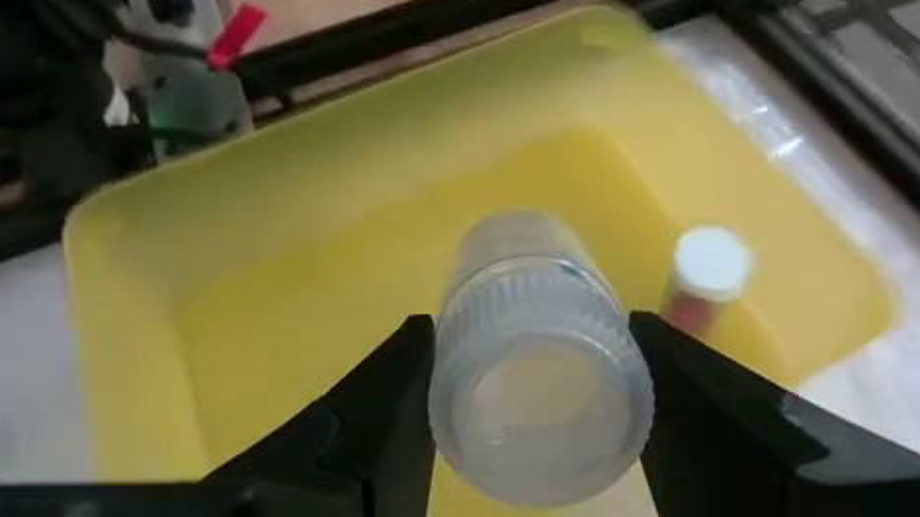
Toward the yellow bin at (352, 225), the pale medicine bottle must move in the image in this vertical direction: up.
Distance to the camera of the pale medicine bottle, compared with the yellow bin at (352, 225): closer.
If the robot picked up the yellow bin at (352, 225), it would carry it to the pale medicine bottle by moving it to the right in the frame.
